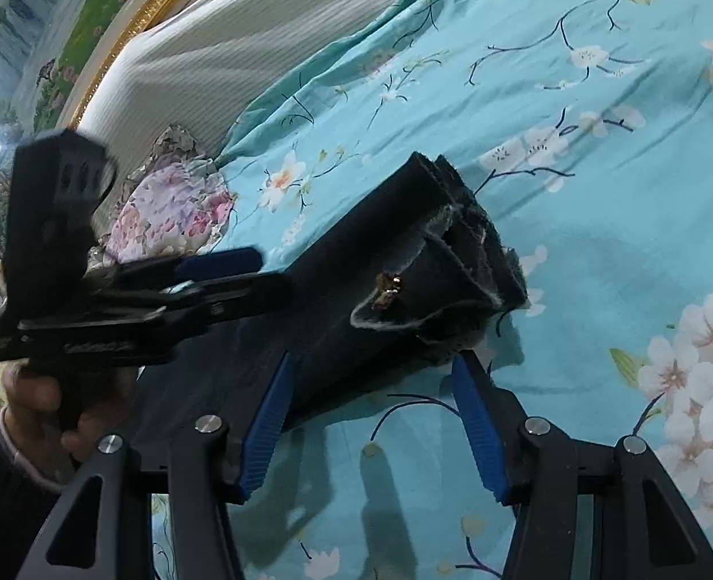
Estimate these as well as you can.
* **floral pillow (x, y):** (170, 198)
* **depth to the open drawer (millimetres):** Open drawer not visible
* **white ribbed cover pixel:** (262, 21)
